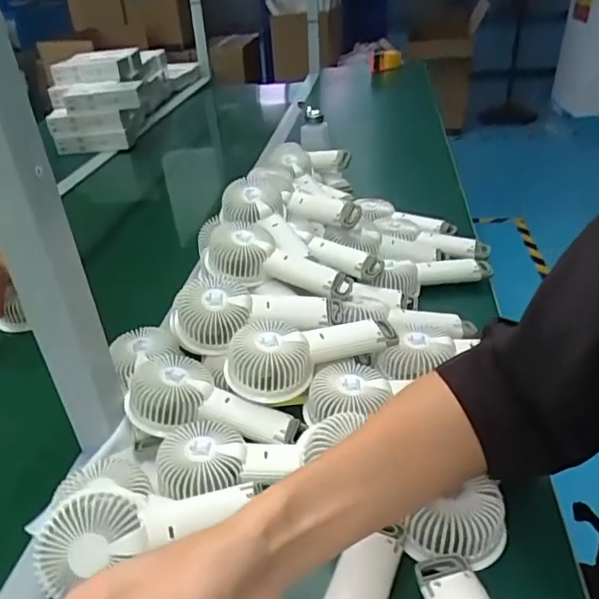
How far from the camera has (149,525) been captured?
14.91 inches

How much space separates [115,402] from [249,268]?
22.7cm

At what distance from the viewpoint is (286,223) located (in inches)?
28.39

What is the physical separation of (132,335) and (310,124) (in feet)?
2.283

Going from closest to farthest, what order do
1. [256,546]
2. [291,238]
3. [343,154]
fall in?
[256,546] < [291,238] < [343,154]

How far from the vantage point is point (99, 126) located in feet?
4.398

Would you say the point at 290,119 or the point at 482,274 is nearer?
the point at 482,274

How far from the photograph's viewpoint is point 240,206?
705mm

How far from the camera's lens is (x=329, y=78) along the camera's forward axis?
1686 millimetres

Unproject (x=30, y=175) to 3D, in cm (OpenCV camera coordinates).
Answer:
(-19.4, -8.9, 38.3)

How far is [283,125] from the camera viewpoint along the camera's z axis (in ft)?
4.584

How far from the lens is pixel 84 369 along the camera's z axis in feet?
1.519

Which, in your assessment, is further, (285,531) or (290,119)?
(290,119)

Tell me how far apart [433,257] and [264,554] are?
57.3 cm

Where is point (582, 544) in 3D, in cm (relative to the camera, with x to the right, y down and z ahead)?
(30.7, 26.6, 57.9)

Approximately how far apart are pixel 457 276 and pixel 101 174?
3.043 ft

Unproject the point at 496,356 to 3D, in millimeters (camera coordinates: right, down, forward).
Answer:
(136, 40, 374)

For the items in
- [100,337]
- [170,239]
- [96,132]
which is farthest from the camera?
[170,239]

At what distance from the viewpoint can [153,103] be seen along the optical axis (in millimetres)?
1714

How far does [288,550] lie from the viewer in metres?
0.284

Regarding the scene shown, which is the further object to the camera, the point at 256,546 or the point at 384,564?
the point at 384,564

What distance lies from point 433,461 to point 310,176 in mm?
708

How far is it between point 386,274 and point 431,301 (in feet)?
0.232
